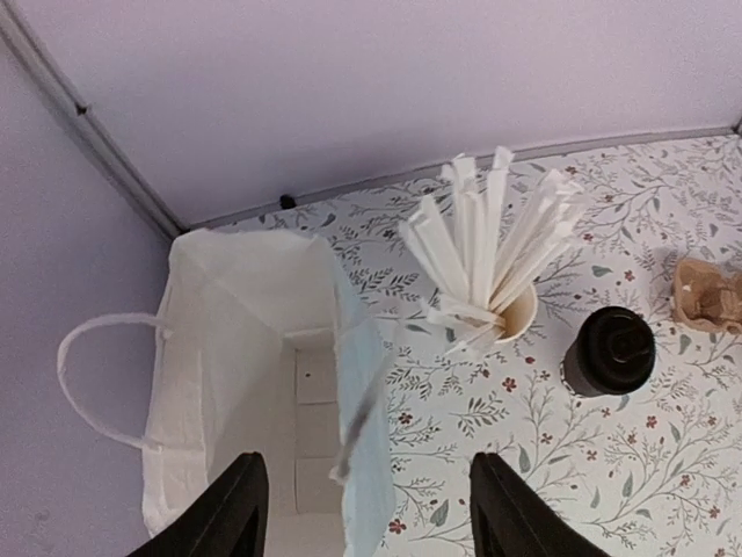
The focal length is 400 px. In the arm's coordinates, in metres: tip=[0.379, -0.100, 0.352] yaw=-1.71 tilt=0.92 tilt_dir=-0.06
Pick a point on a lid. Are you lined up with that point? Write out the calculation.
Lid: pixel (617, 351)
Spot straight below the gripper: (404, 461)
Offset right in the image ≈ 0.207 m
Offset up in the image ≈ 0.080 m
Image right, in the arm's axes = (cos(yaw), sin(yaw)) = (cos(-1.71), sin(-1.71)) = (-0.139, -0.990)
Image up, in the arm's axes = (-sin(yaw), cos(yaw)) = (0.990, -0.139)
Move = offset right * image right + offset up * image up = 0.207 * (-0.139, -0.990) + 0.080 * (0.990, -0.139) = (0.050, -0.216) m
Target = tip + move = (0.379, -0.100) + (0.050, -0.216) = (0.429, -0.316) m
Distance to move = sqrt(0.050^2 + (-0.216)^2) = 0.222 m
Lined up (within 0.02 m)? 0.222 >= 0.02, so no
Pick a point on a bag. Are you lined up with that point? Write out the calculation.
Bag: pixel (259, 308)
Spot straight below the gripper: (404, 461)
Offset right in the image ≈ -0.132 m
Offset up in the image ≈ 0.143 m
Image right, in the arm's axes = (cos(yaw), sin(yaw)) = (cos(-1.71), sin(-1.71)) = (-0.139, -0.990)
Image up, in the arm's axes = (-sin(yaw), cos(yaw)) = (0.990, -0.139)
Move = offset right * image right + offset up * image up = -0.132 * (-0.139, -0.990) + 0.143 * (0.990, -0.139) = (0.160, 0.111) m
Target = tip + move = (0.379, -0.100) + (0.160, 0.111) = (0.539, 0.011) m
Distance to move = sqrt(0.160^2 + 0.111^2) = 0.195 m
Lined up (within 0.02 m)? 0.195 >= 0.02, so no
